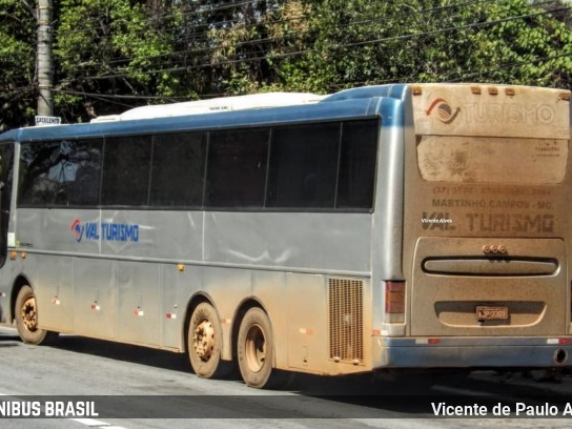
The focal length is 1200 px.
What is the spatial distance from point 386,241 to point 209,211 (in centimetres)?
382

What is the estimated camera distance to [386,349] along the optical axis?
12119mm

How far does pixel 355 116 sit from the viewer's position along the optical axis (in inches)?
507

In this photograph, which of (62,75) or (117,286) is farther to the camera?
(62,75)

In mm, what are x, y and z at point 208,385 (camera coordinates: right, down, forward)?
(-960, 2121, 14930)

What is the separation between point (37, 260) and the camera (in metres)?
19.9

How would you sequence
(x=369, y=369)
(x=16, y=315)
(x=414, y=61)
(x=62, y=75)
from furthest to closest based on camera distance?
(x=62, y=75)
(x=414, y=61)
(x=16, y=315)
(x=369, y=369)

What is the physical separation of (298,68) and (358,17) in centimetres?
223

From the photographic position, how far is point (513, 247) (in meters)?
12.6

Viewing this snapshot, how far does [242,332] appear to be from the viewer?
48.8ft

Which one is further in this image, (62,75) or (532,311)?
(62,75)

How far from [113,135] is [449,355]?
737cm

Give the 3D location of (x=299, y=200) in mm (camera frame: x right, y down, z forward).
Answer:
(150, -162, 13767)

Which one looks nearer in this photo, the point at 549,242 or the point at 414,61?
the point at 549,242

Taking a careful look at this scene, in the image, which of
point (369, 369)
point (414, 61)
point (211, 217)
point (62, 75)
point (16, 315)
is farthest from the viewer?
point (62, 75)

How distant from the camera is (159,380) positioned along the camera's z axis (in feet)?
50.5

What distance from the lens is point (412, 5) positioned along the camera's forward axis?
28.0 m

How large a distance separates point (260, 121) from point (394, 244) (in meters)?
3.11

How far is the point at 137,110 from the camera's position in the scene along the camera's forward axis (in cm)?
1786

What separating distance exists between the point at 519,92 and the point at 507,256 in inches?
69.7

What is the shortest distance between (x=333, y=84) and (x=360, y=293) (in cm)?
1640

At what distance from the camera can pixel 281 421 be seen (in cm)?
1171

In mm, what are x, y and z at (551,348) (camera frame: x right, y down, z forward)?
(2810, 1419, 12759)
